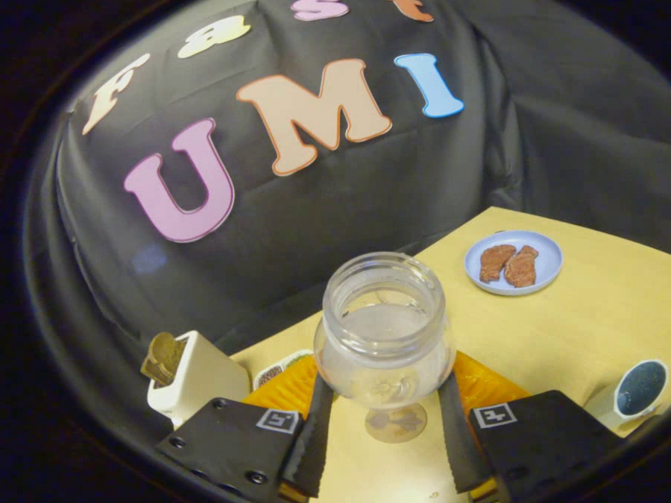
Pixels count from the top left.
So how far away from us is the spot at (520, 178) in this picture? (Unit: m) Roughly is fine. 0.77 metres.
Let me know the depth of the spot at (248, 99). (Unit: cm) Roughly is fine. 48 centimetres.
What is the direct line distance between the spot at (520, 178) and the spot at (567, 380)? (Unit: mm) 942 millimetres.
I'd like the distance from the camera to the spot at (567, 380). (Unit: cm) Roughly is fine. 17 centimetres.
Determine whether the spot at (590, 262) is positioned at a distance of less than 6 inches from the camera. No.
